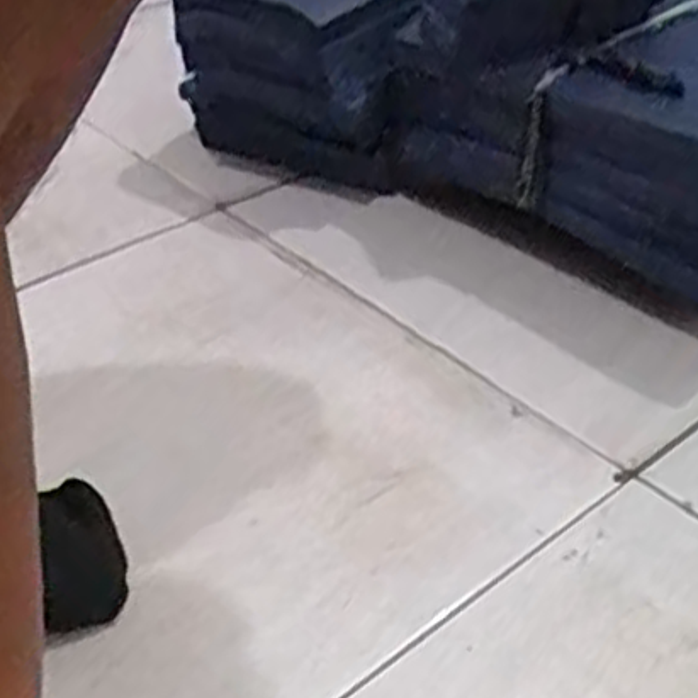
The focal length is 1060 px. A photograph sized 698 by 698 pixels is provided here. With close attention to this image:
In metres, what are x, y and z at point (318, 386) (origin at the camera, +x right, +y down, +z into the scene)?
(-0.019, 0.023, 0.658)

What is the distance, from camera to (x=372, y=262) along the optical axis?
0.803m

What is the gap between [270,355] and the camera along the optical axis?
684 millimetres

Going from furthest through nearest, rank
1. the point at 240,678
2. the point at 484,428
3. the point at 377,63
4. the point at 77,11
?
1. the point at 377,63
2. the point at 484,428
3. the point at 240,678
4. the point at 77,11

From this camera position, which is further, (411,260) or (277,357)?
(411,260)

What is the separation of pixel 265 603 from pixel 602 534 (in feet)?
0.616

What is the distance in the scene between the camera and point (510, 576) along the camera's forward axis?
1.798ft

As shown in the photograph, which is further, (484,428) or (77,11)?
(484,428)

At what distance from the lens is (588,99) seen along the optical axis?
69.5 centimetres

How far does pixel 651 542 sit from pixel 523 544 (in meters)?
0.070

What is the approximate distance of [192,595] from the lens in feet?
1.742

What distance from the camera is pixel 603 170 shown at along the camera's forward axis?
2.300ft

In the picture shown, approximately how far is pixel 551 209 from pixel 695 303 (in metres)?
0.120

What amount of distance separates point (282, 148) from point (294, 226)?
79 mm

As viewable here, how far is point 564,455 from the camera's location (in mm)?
613

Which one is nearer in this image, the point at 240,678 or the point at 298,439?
the point at 240,678

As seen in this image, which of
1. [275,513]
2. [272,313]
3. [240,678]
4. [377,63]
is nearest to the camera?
[240,678]

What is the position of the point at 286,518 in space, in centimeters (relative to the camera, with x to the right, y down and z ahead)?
(-3.4, 9.2, 56.9)

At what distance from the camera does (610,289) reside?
29.32 inches

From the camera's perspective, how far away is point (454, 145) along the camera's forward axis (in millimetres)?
789

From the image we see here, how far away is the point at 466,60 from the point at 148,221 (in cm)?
26.4

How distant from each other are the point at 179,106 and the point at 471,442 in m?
0.418

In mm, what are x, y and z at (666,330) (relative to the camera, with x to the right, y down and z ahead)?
(219, -13, 722)
